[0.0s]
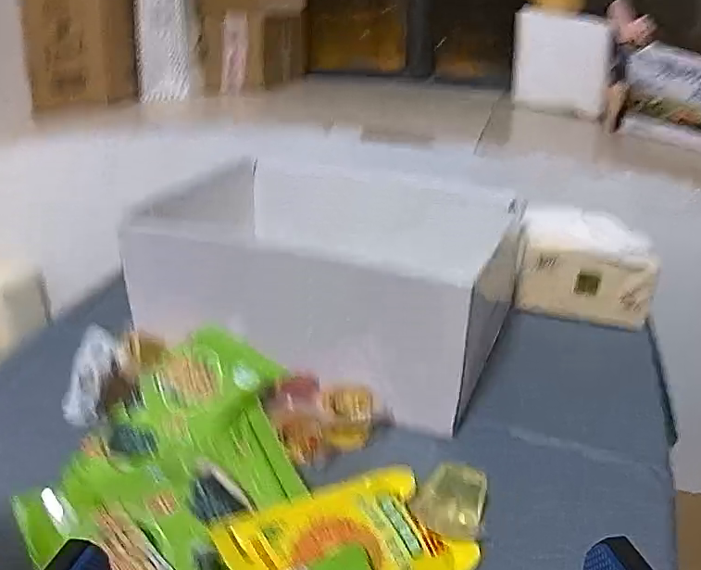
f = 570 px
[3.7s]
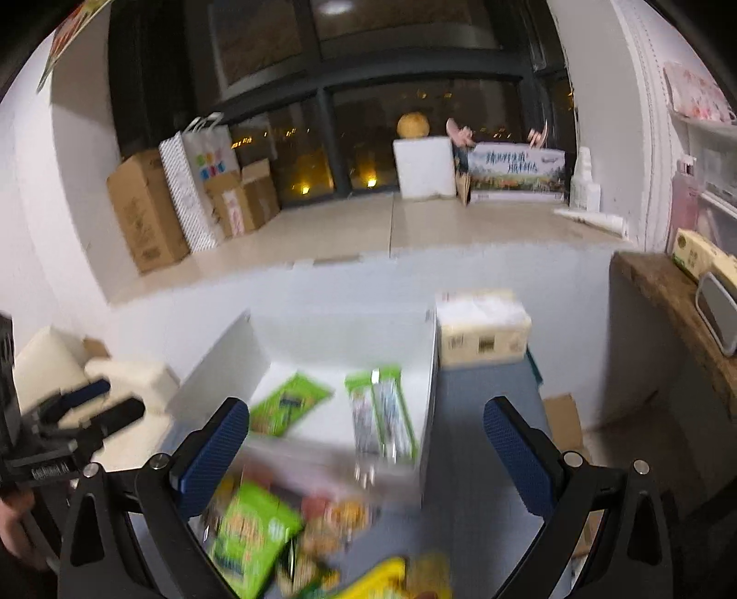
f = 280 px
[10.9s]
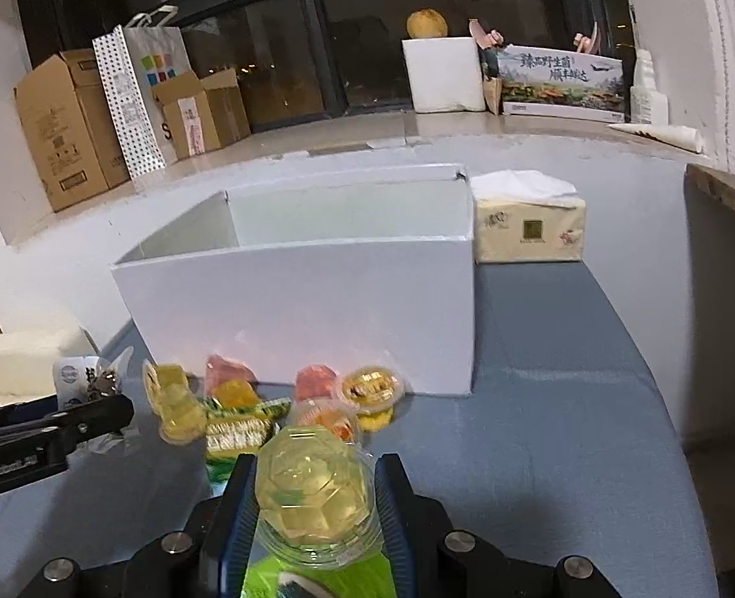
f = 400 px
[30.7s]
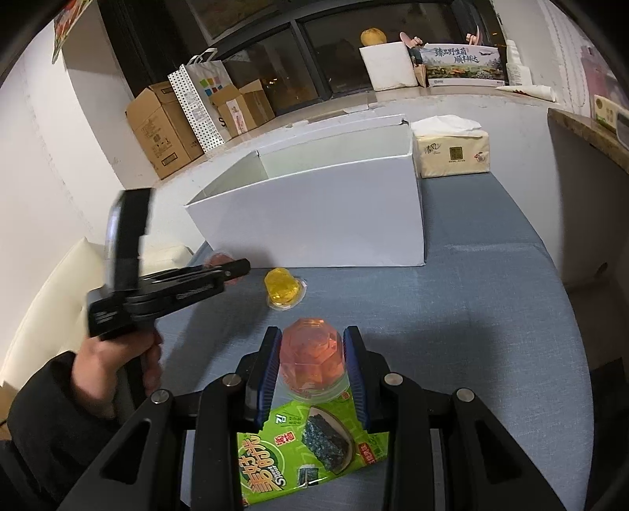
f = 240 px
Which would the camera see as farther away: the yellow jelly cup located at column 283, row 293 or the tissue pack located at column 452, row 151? tissue pack
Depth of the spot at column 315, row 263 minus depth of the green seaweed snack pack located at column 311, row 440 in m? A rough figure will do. 0.15
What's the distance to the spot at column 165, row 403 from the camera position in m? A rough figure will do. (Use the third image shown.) 0.28
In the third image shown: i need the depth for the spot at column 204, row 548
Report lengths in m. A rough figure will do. 0.06
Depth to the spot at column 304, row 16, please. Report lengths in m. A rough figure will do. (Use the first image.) 1.16
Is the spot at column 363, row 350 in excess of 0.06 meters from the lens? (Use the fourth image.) yep
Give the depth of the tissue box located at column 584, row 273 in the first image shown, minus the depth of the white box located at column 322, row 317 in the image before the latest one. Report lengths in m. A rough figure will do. 0.24
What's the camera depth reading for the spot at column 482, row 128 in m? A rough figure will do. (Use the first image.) 0.75
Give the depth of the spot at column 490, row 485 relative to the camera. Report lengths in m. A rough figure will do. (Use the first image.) 0.34
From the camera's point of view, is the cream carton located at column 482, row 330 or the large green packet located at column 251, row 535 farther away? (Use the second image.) cream carton
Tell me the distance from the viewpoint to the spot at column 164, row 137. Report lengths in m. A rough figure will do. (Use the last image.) 0.72
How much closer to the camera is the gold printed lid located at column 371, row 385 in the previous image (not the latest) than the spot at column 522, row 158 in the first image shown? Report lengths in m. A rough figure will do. 0.37
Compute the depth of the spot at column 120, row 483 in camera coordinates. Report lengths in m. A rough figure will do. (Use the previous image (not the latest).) 0.23
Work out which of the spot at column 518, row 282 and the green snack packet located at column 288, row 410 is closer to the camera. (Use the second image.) green snack packet located at column 288, row 410
